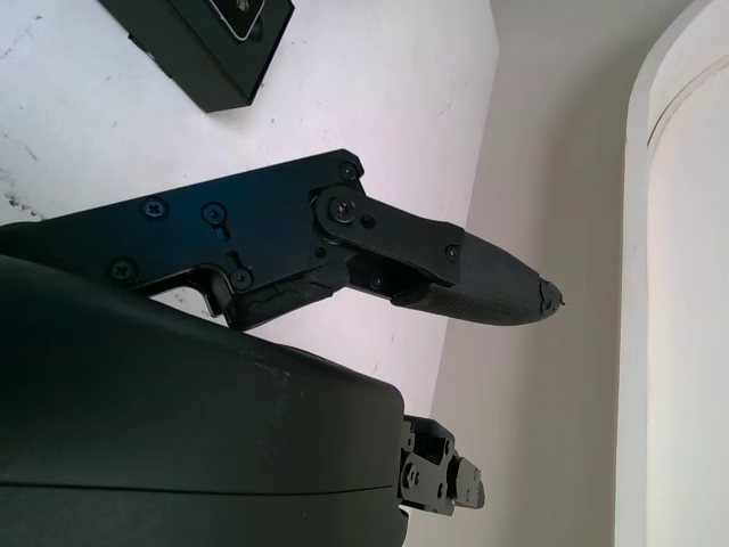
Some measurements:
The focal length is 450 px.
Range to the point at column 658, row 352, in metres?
Estimated at 0.605 m.
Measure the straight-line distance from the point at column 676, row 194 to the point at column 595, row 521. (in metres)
Around 0.496 m, point to point.
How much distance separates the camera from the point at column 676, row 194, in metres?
Approximately 0.692 m.
